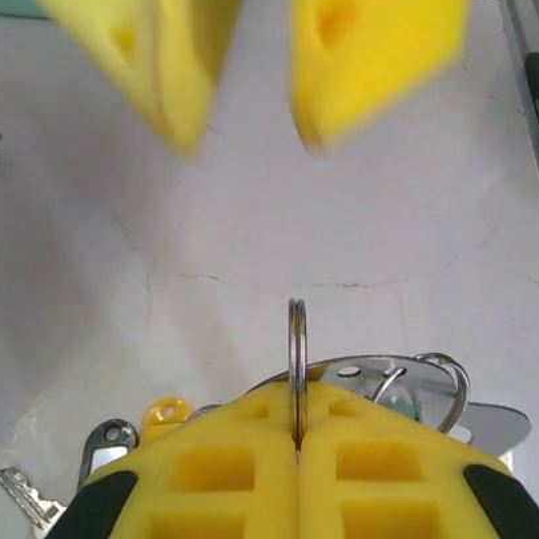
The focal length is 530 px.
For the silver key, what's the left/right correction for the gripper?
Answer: left: 9.9 centimeters
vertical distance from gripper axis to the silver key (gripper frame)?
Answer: down: 11.7 centimeters
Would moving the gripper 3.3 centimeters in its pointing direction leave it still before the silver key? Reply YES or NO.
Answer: YES
